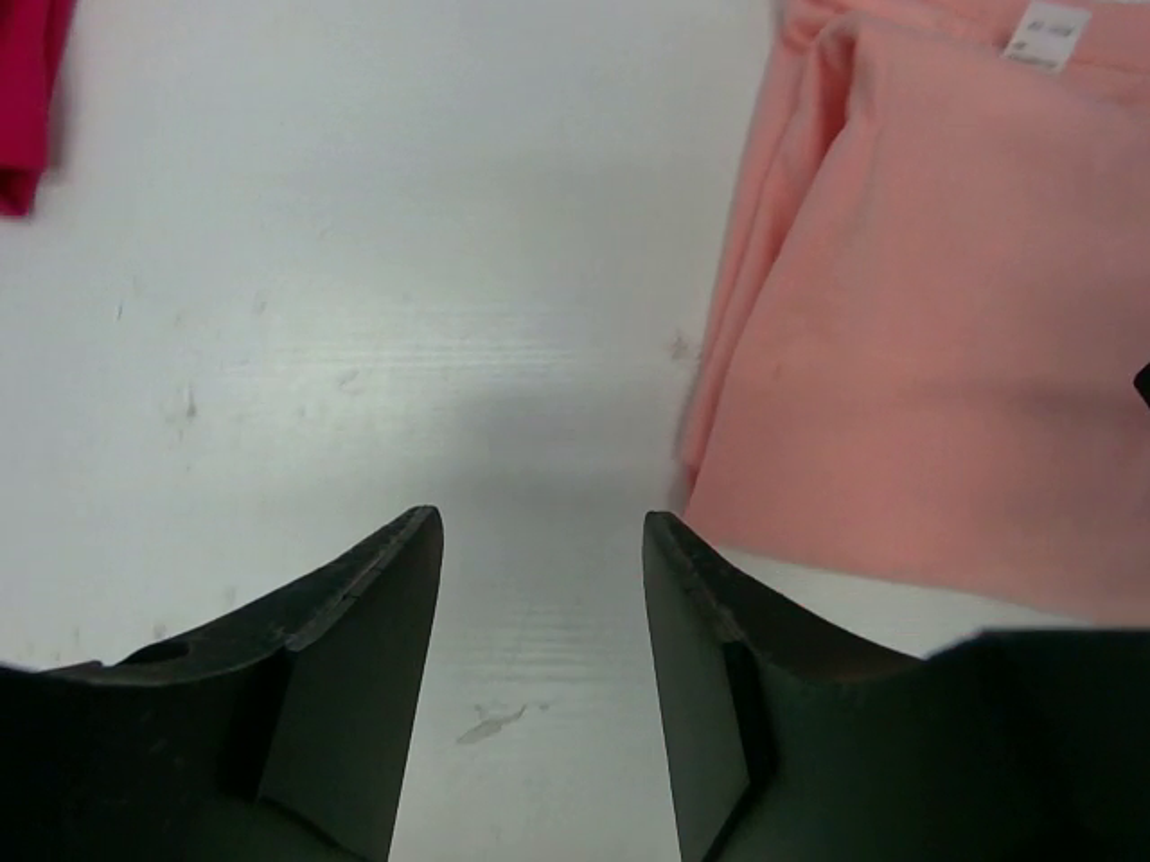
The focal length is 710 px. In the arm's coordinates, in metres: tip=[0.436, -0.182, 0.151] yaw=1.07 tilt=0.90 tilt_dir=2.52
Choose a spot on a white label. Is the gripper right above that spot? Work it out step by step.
White label: pixel (1044, 40)
Spot straight below the gripper: (504, 489)
Error right in the picture: about 0.207 m
Error up in the picture: about 0.176 m
Picture right, in the arm's axes = (cos(yaw), sin(yaw)) = (cos(1.07), sin(1.07)) = (0.480, 0.877)
Picture up, in the arm's axes = (-sin(yaw), cos(yaw)) = (-0.877, 0.480)
Move = error right * picture right + error up * picture up = 0.207 * (0.480, 0.877) + 0.176 * (-0.877, 0.480) = (-0.055, 0.266) m
Goal = tip + move = (0.436, -0.182) + (-0.055, 0.266) = (0.381, 0.084) m
Length of the move = sqrt((-0.055)^2 + 0.266^2) = 0.272 m
Lined up (within 0.02 m)? 0.272 >= 0.02, so no
